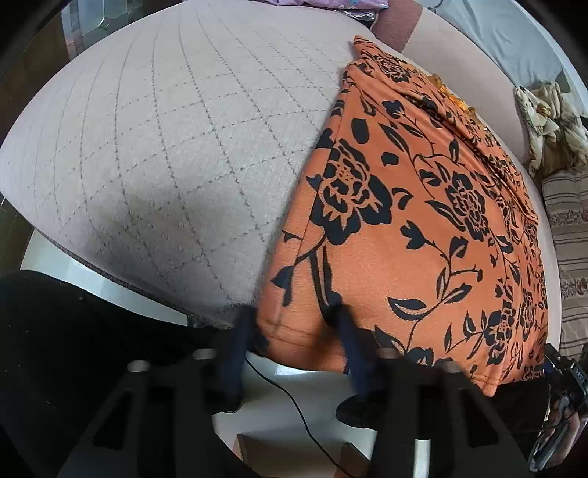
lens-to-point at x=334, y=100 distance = 169 mm
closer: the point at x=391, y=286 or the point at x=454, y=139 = the point at x=391, y=286
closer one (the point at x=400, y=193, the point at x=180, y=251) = the point at x=180, y=251
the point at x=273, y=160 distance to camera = 129 mm
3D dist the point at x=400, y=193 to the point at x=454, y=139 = 147 mm
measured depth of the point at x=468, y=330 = 130 mm
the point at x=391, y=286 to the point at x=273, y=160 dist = 101 mm
